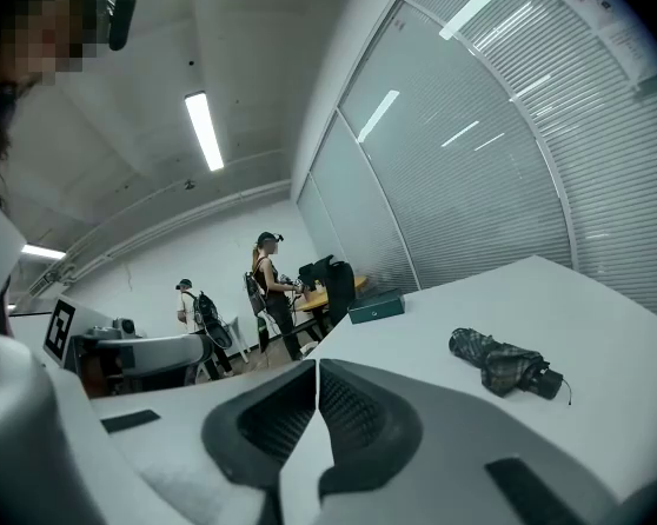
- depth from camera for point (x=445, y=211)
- Somewhere near 95cm.
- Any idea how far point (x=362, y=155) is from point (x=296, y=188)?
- About 160cm apart.
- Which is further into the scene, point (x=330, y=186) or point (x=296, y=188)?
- Point (x=296, y=188), by depth.
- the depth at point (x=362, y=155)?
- 136cm from the camera.
